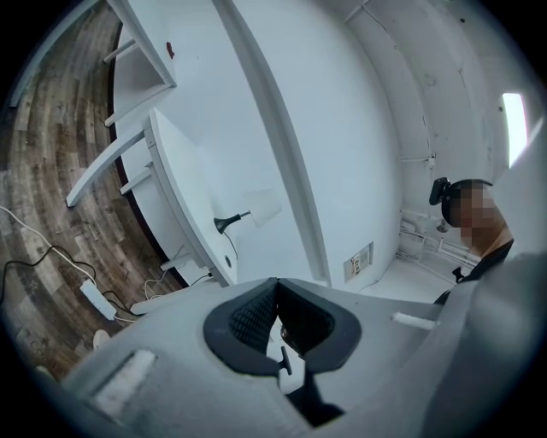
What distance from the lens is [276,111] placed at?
895 millimetres

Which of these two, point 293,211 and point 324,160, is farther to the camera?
point 293,211

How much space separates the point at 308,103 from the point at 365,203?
110.8 cm

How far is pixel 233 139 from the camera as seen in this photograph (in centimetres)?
87.1

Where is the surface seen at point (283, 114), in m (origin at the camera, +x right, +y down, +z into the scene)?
(0.064, -0.783, 0.857)

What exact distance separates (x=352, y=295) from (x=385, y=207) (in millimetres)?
1915

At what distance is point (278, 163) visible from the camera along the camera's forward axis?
101.4 cm

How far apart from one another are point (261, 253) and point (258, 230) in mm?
226

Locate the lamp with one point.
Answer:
(256, 209)

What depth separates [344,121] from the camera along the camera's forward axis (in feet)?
3.114

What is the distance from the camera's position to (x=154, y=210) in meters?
0.798

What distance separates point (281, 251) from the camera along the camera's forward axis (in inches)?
47.17

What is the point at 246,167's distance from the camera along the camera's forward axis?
94.9 cm

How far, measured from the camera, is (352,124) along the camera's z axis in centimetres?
98.4

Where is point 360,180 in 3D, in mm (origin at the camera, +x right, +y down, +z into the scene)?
(853, -351, 1142)

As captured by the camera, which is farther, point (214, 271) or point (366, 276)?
point (366, 276)

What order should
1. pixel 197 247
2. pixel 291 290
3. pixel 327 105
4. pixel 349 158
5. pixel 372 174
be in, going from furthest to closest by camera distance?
pixel 372 174
pixel 349 158
pixel 327 105
pixel 197 247
pixel 291 290

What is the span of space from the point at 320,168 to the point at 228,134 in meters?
0.761
